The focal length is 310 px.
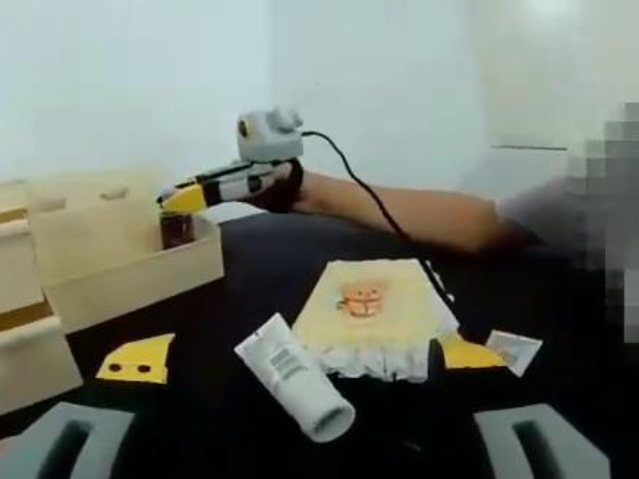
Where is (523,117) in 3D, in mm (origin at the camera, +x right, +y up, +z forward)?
(376, 204, 441)

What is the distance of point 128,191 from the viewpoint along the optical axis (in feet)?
1.32

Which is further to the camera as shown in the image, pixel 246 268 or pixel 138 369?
pixel 246 268

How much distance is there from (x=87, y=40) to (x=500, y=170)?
76.6 centimetres

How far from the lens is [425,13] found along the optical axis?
18.26 inches

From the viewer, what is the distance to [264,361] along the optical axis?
0.614 feet

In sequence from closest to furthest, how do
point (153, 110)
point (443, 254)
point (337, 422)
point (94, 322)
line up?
point (337, 422) < point (94, 322) < point (443, 254) < point (153, 110)

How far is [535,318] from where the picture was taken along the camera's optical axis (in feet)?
0.73

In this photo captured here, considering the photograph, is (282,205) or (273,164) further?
(282,205)

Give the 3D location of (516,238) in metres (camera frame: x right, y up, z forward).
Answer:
(0.251, -0.006, 0.338)

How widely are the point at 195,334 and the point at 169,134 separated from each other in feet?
1.39

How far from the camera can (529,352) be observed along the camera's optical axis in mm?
182

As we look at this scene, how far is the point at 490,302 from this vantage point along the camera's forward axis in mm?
266

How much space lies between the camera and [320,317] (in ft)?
0.80

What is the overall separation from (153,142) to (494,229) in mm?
563

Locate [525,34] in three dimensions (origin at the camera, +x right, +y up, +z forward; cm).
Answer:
(39.1, 35.5, 38.1)

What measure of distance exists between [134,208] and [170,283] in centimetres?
15.3

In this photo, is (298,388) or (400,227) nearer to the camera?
(298,388)

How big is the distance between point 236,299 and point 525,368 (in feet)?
0.88

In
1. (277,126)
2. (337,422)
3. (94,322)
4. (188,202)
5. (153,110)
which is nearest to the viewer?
(337,422)

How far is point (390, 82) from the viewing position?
0.55 meters

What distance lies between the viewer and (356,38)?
1.814 feet

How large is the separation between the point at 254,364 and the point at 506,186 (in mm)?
528
